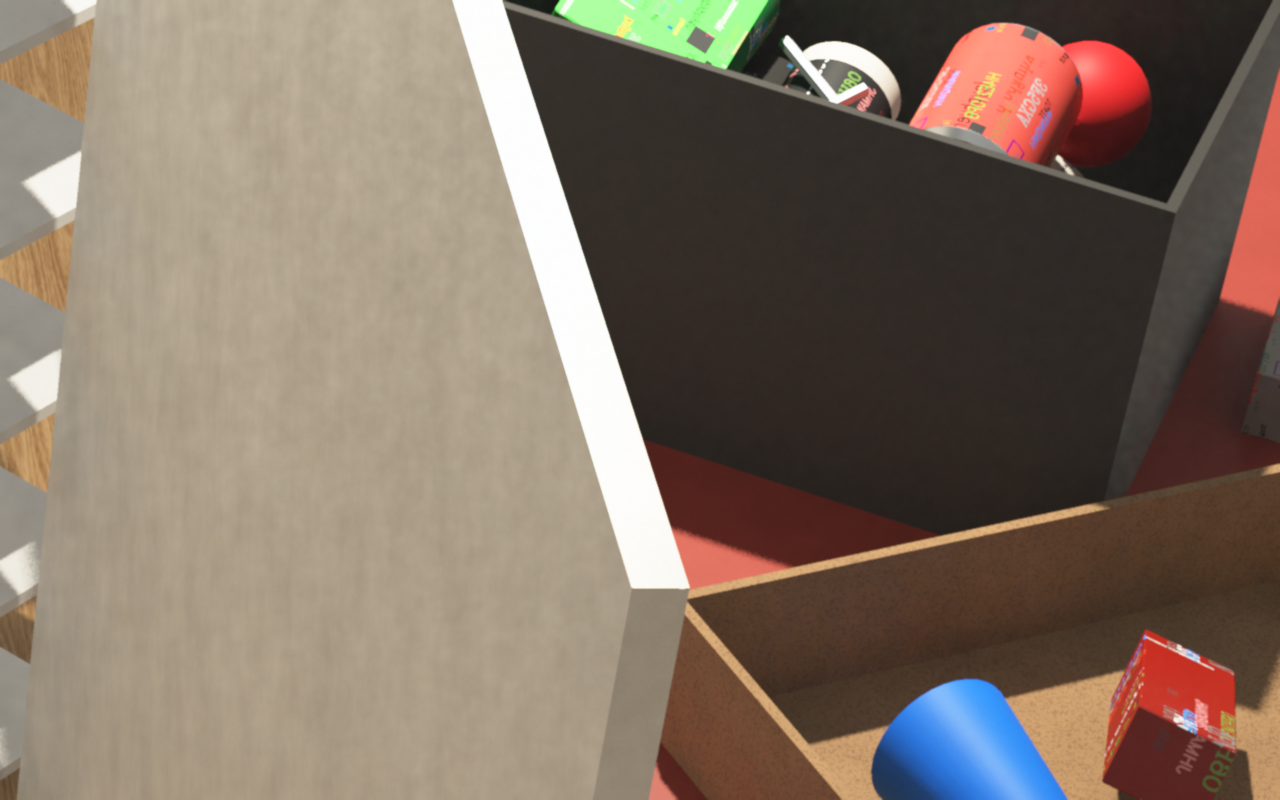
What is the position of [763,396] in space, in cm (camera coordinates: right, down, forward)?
(6.2, -0.2, 241.1)

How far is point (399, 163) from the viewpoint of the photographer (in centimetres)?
202.4

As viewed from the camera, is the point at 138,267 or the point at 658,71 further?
the point at 138,267

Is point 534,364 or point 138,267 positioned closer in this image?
point 534,364

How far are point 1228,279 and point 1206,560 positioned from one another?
323mm

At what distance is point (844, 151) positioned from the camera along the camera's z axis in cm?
232.5

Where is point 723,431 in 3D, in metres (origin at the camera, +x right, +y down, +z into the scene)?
(0.042, 0.016, 2.430)

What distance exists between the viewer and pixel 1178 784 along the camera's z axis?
2.111m

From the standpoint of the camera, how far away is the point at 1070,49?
2519 mm

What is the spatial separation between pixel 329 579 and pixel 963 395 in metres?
0.371

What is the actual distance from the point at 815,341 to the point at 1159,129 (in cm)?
31.2

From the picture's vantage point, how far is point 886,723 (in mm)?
2274

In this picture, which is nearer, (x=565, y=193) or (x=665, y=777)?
(x=665, y=777)

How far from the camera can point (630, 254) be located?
7.860 ft

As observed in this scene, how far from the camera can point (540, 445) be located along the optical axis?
174.7cm

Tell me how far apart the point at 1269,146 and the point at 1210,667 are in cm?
60.1

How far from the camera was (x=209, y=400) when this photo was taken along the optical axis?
8.325 ft
